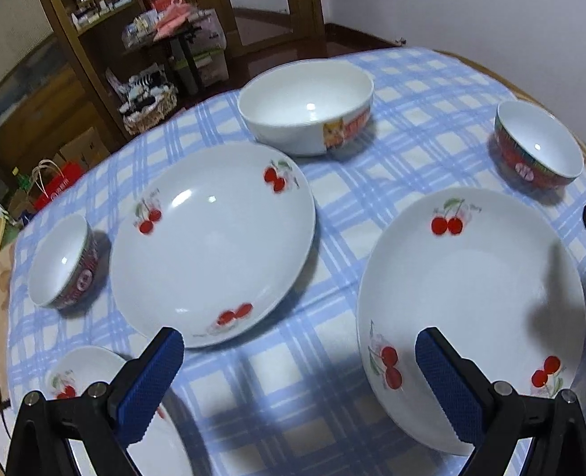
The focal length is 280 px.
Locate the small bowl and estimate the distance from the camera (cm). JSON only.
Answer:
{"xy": [65, 263], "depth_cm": 25.2}

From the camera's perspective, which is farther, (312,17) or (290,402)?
(312,17)

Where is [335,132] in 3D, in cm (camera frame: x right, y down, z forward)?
(3.5, -8.9, 21.8)

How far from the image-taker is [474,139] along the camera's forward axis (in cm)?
24.0

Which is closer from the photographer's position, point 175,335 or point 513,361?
point 175,335

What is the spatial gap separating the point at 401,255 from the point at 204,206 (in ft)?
0.587

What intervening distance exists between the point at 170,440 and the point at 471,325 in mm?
235

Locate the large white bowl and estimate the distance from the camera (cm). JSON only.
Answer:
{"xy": [306, 107], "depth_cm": 28.8}

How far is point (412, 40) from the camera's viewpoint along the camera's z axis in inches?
44.43

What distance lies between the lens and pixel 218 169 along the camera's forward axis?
0.848 feet

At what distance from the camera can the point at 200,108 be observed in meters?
0.362

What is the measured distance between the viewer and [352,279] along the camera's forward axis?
0.190 meters

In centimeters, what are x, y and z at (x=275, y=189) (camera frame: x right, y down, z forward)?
(-1.6, -4.2, 23.8)

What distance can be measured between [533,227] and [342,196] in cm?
16.5

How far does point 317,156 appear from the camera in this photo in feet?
0.851

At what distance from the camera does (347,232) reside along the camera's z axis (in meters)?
0.207

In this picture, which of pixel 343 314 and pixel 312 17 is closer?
pixel 343 314

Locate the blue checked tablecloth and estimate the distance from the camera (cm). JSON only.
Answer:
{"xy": [340, 183], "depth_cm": 23.0}

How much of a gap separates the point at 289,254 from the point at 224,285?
0.057 meters

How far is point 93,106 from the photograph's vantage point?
2.973ft
